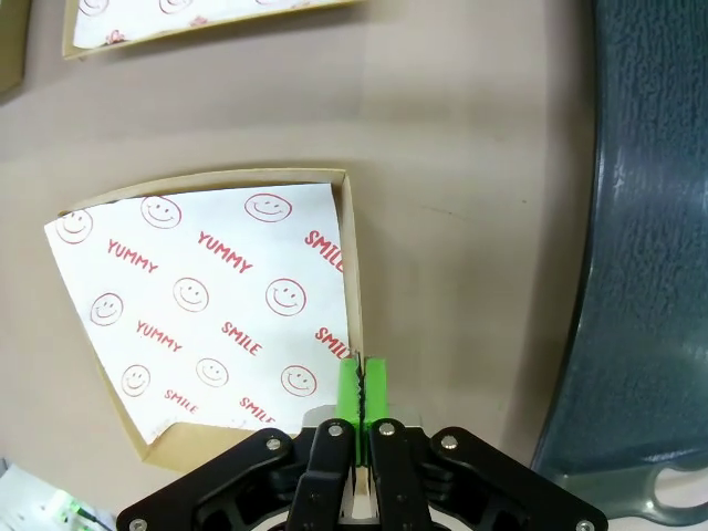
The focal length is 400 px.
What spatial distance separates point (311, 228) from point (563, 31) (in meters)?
0.13

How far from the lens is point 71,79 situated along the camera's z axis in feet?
0.49

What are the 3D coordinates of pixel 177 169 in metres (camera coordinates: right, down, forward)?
(-0.078, -0.046, 0.160)

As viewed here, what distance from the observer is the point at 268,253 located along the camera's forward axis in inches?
5.89

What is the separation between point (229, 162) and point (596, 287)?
0.16 meters

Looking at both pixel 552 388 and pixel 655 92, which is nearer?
pixel 655 92

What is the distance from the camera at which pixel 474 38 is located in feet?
0.42

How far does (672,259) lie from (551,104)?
0.09m

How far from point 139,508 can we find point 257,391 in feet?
0.36

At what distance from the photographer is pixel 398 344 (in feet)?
0.57

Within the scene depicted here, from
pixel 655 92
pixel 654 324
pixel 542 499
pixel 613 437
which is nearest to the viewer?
pixel 542 499

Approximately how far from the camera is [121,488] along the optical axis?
248mm

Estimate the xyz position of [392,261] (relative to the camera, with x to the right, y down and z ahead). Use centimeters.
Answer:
(1.5, -0.5, 16.2)

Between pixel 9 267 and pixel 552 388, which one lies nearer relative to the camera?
pixel 552 388

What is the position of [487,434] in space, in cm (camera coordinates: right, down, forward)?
(6.7, 8.1, 18.4)

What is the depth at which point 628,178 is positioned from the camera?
0.428ft

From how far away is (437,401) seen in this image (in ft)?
0.59

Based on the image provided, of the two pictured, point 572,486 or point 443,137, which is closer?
point 443,137

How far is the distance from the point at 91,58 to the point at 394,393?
0.22 metres

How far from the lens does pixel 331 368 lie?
169 millimetres

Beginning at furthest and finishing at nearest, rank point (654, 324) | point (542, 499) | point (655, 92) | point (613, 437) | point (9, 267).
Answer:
point (9, 267) → point (613, 437) → point (654, 324) → point (655, 92) → point (542, 499)

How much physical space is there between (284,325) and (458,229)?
0.08 m

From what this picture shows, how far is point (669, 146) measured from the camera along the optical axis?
12.3cm
